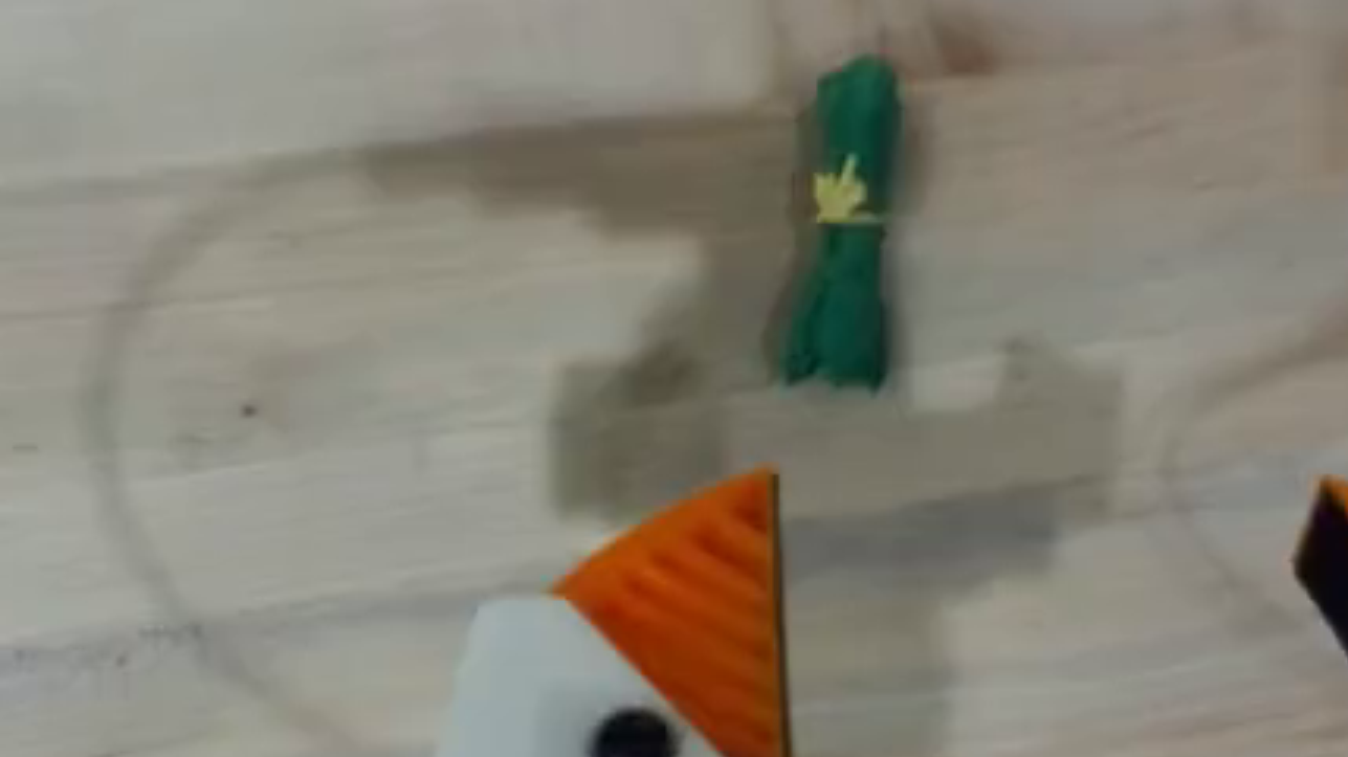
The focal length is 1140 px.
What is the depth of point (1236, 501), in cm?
40.6
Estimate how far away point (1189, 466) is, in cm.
40.1
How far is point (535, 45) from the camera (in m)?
0.351
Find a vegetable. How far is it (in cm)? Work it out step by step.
Position in the image: (843, 227)
Edge pixels: (832, 385), (850, 59)
Span in pixels = √((850 − 832)² + (385 − 59)²) = 326 px
True span ≈ 9.8 cm
Depth = focal length × true span / span in pixels = 1140 × 9.8 / 326 = 34.3 cm
